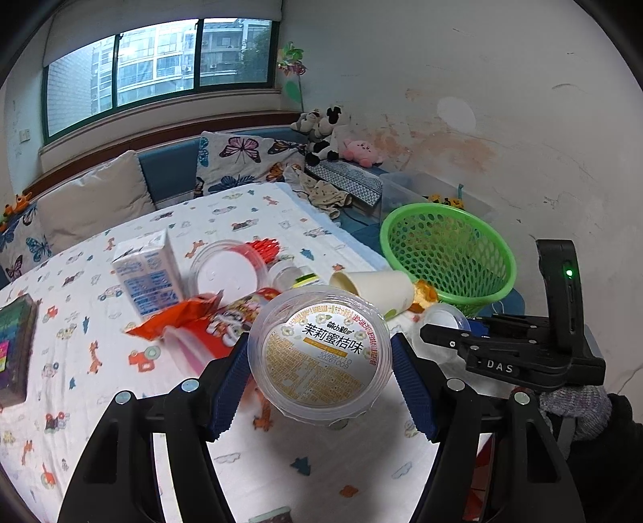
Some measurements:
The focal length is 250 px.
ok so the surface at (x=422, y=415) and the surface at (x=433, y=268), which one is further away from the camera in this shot surface at (x=433, y=268)
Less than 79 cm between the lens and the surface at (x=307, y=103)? no
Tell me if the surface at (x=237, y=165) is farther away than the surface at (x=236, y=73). no
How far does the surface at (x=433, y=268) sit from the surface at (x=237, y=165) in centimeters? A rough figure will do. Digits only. 99
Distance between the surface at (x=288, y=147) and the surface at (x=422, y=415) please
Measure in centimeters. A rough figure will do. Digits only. 138
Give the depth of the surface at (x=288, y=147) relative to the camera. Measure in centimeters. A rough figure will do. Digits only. 122
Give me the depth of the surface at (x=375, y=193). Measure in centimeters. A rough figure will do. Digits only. 106
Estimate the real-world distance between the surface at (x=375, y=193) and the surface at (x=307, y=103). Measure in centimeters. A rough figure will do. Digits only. 100
